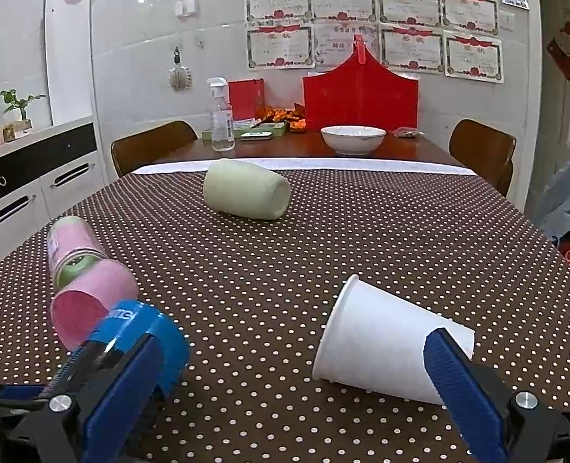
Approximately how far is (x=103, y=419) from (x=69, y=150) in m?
1.616

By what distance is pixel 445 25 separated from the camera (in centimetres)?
103.6

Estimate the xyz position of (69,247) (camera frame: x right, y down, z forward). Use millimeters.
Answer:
(-214, 14, 273)

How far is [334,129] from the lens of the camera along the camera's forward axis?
34.41 inches

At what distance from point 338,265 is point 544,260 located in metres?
0.272

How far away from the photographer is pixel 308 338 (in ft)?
0.824

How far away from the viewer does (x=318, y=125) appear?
1161 mm

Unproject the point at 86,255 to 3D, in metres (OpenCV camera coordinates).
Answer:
(-0.186, 0.021, 0.266)

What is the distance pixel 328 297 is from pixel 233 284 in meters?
0.097

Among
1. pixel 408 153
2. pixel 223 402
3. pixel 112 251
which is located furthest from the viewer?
pixel 408 153

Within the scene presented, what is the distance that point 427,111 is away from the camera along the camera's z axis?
1.220 metres

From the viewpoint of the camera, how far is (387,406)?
186 mm

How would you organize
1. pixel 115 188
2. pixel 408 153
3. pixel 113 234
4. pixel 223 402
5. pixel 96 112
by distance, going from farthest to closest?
pixel 96 112 > pixel 408 153 > pixel 115 188 > pixel 113 234 > pixel 223 402

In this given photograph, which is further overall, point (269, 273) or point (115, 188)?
point (115, 188)

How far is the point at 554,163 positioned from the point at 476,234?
211.8cm

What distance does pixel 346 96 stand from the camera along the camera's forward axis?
1.075 metres

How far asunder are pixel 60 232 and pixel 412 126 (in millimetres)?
1131

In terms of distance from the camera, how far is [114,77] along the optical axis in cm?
133.3

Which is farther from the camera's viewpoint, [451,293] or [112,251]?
[112,251]

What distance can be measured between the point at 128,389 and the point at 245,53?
55.26 inches

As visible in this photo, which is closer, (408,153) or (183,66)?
(408,153)

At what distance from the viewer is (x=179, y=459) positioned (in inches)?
6.02

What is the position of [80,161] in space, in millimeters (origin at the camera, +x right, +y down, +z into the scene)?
(-1007, -349, 1360)
